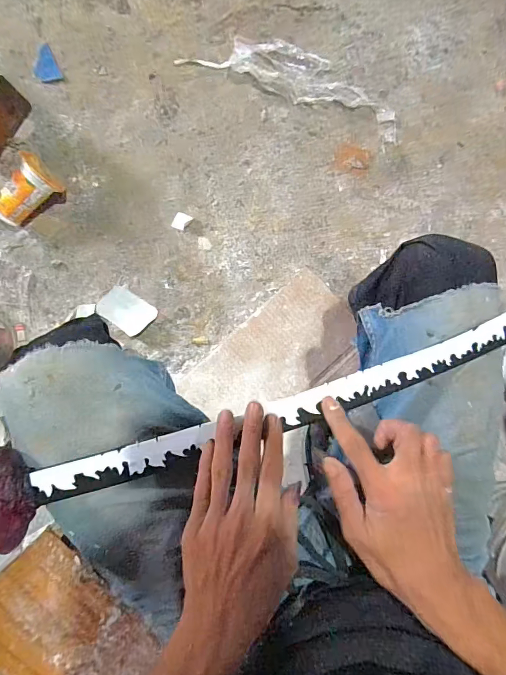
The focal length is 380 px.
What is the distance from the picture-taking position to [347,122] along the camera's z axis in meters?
0.649

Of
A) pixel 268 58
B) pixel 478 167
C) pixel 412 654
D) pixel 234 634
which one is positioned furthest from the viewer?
pixel 478 167

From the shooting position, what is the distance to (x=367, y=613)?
1.074 ft

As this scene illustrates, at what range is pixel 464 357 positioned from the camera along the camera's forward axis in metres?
0.360

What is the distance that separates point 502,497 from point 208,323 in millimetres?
559

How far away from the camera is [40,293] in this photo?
616mm

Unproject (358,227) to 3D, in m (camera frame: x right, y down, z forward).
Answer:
(0.181, -0.188, 0.656)

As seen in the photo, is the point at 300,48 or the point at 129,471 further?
the point at 300,48

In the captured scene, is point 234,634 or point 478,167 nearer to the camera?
point 234,634

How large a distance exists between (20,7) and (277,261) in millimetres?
566

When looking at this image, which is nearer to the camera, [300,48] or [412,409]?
[412,409]

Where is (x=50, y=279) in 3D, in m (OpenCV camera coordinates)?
(-0.326, -0.094, 0.616)

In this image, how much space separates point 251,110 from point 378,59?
0.782ft

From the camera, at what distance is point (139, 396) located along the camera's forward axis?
327 millimetres

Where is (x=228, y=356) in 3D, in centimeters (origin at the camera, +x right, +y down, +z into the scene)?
(-4.1, 3.2, 64.2)

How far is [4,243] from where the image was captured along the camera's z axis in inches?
24.10

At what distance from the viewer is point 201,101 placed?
2.043 feet

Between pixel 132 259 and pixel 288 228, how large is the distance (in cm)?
26.2

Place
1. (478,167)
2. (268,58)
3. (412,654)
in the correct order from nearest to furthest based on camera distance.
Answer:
(412,654) → (268,58) → (478,167)

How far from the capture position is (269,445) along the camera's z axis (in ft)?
1.008

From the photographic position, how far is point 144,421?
328 mm

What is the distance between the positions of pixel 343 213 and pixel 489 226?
10.70 inches

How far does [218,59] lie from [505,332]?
0.597 m
